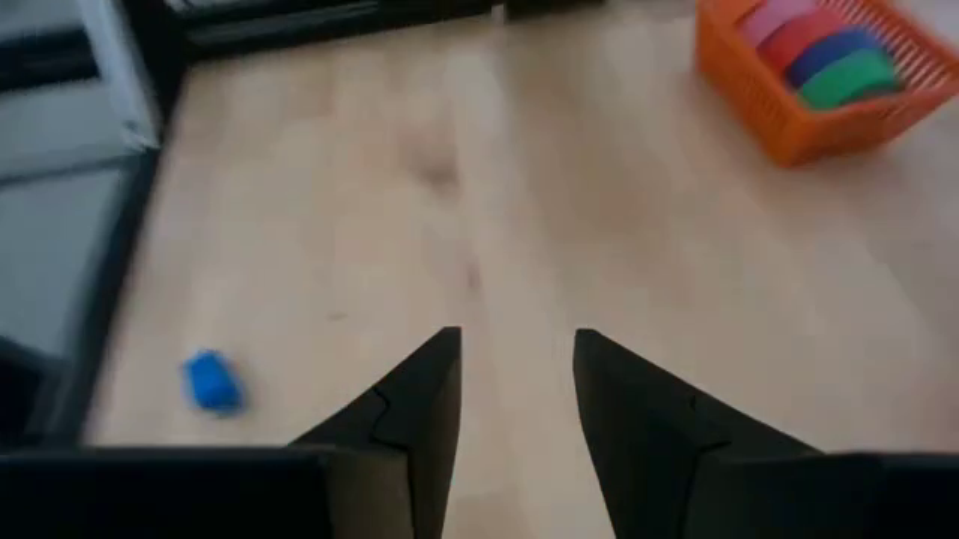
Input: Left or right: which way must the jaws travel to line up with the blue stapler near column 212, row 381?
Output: Left.
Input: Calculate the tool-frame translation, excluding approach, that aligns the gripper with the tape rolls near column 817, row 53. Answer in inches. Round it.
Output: 8 inches right and 3 inches up.
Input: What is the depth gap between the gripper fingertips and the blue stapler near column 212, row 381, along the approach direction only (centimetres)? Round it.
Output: Around 13 centimetres.
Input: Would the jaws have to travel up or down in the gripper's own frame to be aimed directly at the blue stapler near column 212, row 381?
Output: Down.
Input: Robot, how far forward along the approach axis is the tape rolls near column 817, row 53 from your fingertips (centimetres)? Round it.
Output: Around 23 centimetres.
